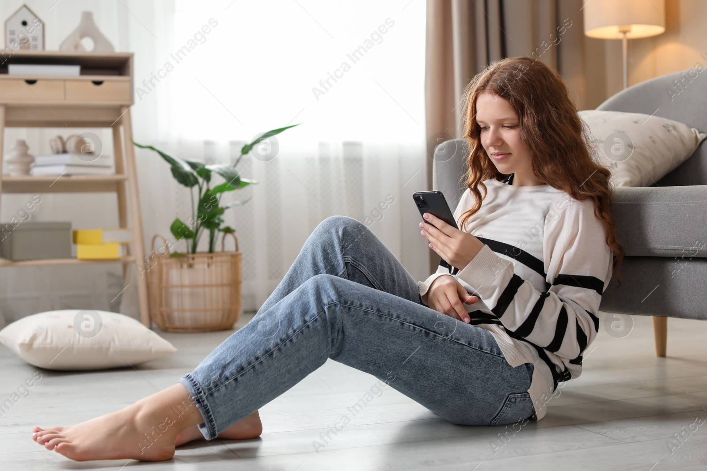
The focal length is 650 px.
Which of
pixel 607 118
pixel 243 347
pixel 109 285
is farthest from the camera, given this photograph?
pixel 109 285

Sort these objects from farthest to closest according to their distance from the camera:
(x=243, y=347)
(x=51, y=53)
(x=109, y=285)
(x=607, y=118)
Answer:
(x=109, y=285) → (x=51, y=53) → (x=607, y=118) → (x=243, y=347)

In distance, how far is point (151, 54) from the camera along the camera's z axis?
2.37m

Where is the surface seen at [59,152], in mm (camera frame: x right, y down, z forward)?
(-944, -265, 2086)

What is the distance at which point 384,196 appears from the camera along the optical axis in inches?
103

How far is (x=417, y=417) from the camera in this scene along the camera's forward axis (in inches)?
43.0

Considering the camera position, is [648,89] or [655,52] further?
[655,52]

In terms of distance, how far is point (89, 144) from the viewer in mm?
2186

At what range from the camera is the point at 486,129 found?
1.06 meters

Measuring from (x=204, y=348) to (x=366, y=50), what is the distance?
1.35m

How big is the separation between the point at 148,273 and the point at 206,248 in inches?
11.9

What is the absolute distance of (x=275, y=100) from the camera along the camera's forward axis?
8.12 feet

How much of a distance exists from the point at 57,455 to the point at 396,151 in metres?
1.92

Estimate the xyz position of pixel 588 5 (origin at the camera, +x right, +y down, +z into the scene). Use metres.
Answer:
(0.89, -0.87, 2.46)

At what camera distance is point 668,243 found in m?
1.07

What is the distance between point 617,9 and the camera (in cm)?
238

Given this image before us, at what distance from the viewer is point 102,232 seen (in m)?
2.07

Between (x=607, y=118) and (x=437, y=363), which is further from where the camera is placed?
(x=607, y=118)

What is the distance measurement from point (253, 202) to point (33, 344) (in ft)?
3.64

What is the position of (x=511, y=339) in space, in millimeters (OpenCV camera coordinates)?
(223, 146, 917)

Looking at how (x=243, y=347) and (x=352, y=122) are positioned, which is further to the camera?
(x=352, y=122)

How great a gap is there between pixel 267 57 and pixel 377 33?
440mm

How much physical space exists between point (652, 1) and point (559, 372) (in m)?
2.00
